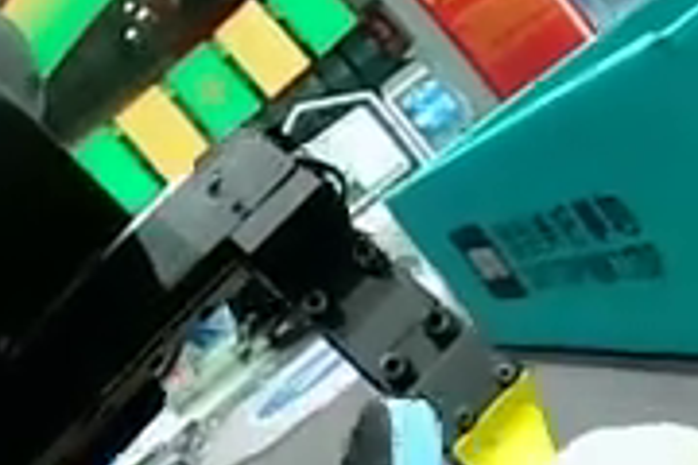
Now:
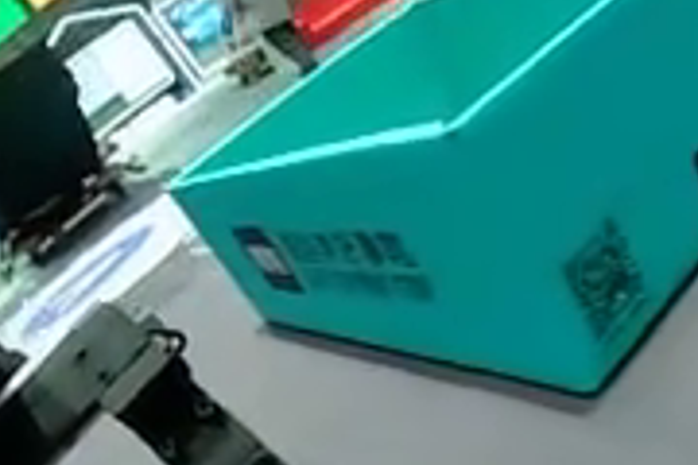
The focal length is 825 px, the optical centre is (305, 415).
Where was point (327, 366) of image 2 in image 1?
[557, 377]
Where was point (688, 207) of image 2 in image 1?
out of view
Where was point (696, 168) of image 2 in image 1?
out of view
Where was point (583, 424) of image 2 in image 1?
out of view
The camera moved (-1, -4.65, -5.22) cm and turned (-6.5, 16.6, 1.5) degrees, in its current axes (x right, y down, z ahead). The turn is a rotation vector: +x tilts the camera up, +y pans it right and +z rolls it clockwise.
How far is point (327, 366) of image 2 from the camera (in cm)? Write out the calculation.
In image 1: (557, 377)
Lens distortion: too large to triangulate
Depth by eye ≈ 54.4 cm
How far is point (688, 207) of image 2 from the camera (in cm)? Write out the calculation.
In image 1: out of view, so can't triangulate
Depth by eye ≈ 36.3 cm
